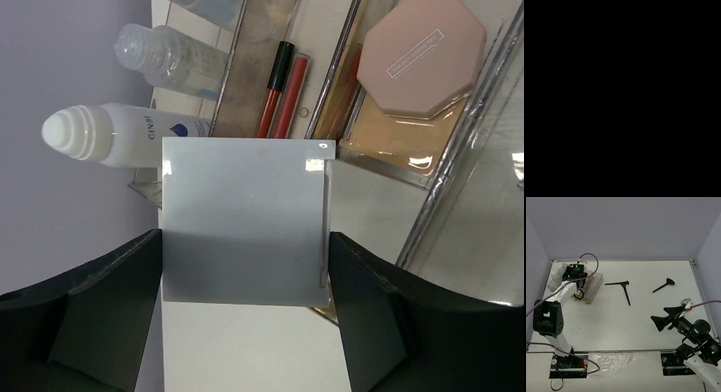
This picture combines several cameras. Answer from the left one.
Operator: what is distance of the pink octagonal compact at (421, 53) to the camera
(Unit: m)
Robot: 0.178 meters
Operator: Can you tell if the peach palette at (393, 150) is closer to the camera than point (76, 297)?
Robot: no
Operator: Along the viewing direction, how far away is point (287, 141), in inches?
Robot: 5.1 inches
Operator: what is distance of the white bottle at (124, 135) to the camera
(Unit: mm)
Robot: 203 millimeters
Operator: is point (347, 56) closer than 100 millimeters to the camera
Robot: no
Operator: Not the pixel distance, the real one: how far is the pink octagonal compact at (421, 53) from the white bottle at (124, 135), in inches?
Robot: 7.2 inches
